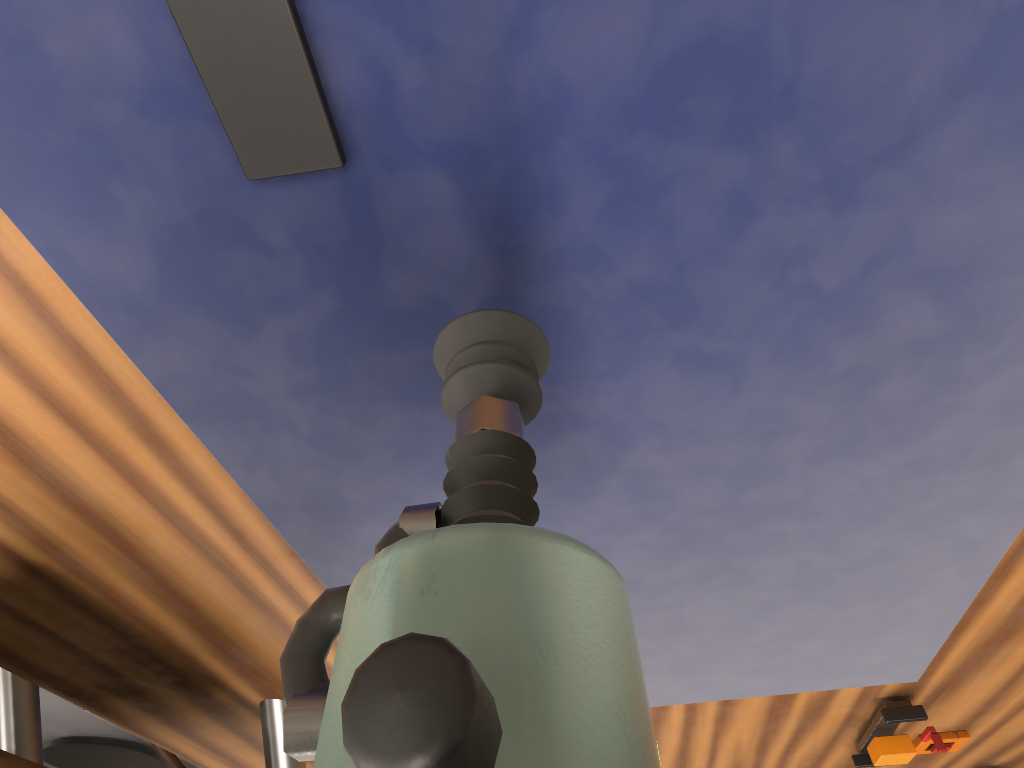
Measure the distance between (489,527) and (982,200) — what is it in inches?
14.50

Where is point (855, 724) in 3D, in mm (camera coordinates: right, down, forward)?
(546, 541, 929)

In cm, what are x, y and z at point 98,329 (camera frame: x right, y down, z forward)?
(-26.4, -3.5, 37.3)

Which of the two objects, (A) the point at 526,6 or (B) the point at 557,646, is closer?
(B) the point at 557,646

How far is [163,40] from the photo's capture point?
0.830 feet

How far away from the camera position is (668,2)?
24.7cm

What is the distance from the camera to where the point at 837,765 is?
3.558ft

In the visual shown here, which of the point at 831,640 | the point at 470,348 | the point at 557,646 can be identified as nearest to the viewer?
the point at 557,646

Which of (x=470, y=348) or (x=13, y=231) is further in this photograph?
(x=13, y=231)

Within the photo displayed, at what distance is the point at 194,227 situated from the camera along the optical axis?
31.2 centimetres

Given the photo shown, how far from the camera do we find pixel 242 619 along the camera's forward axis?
0.644 meters

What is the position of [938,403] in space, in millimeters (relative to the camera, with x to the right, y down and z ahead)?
(304, 14, 416)

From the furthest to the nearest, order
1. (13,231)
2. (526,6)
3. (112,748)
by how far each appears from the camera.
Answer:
(112,748), (13,231), (526,6)

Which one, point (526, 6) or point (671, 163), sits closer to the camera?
point (526, 6)

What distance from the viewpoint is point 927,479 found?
476 millimetres

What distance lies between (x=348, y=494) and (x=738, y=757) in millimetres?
965

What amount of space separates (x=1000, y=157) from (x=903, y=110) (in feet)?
0.212

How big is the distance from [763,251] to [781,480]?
0.223 m

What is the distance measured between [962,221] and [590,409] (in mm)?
238

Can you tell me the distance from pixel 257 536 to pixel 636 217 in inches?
17.23

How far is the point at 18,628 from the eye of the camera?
647mm

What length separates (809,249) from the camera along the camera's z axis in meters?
0.330

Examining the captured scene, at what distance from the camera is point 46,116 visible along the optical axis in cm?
27.3
